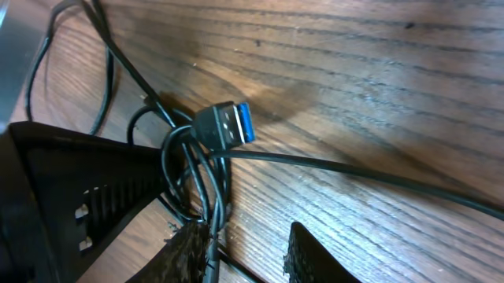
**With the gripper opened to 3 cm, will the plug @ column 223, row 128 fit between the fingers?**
Yes.

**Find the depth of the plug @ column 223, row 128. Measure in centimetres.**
Somewhere near 10.2 cm.

